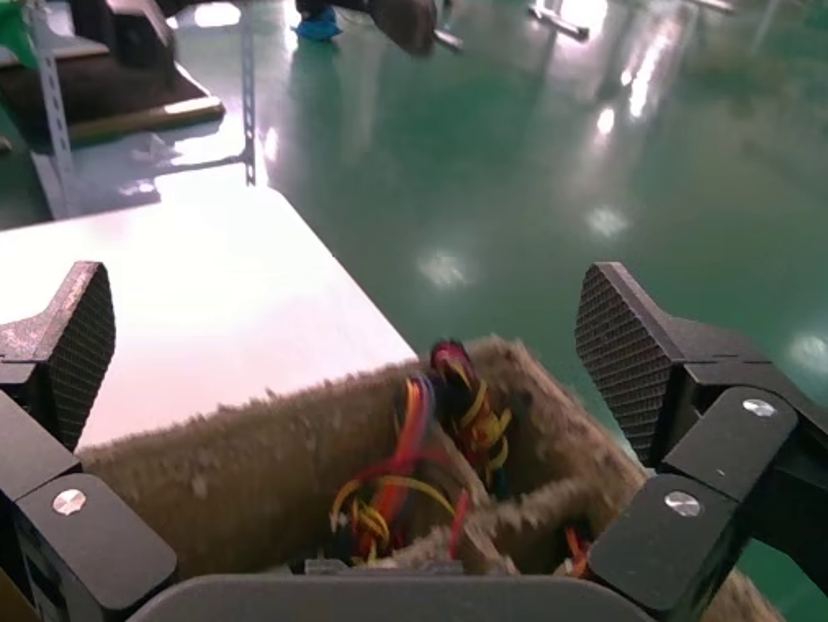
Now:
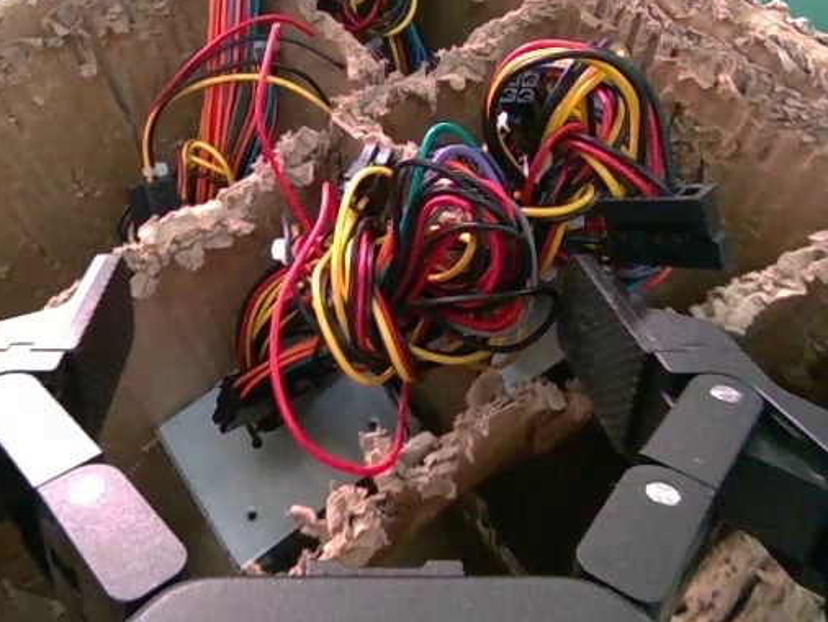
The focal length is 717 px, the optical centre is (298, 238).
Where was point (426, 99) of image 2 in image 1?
[515, 529]
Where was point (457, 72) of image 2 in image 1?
[533, 515]
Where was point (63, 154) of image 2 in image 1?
[273, 486]
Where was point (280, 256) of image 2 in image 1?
hidden
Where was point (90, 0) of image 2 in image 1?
[326, 409]
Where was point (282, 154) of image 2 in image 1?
[434, 542]
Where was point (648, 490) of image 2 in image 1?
on the gripper
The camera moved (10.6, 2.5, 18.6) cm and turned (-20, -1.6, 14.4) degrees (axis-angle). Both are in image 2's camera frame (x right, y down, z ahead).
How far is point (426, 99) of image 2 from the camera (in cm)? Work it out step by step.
Match in image 1: (515, 529)
Lens distortion: small
Without the rotation = (515, 529) rotated by (20, 1.6, -14.4) degrees = (555, 207)
Shift in x = 555 - 426 = 129 px
Pixels from centre = 555 - 298 = 257 px
Depth = (focal length * move right - pixels from centre * move ahead) / shift = (717 * 10.6 - 257 * 18.6) / 129 = (7600.2 - 4780.2) / 129 = 2820 / 129 = 21.9 cm
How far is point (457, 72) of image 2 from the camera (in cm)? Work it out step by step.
Match in image 1: (533, 515)
Lens distortion: small
Without the rotation = (533, 515) rotated by (20, 1.6, -14.4) degrees = (570, 191)
Shift in y = 191 - 72 = 119 px
Pixels from centre = 191 - 238 = -47 px
Depth = (focal length * move down - pixels from centre * move ahead) / shift = (717 * 2.5 - (-47) * 18.6) / 119 = (1792.5 - (-874.2)) / 119 = 2666.7 / 119 = 22.4 cm
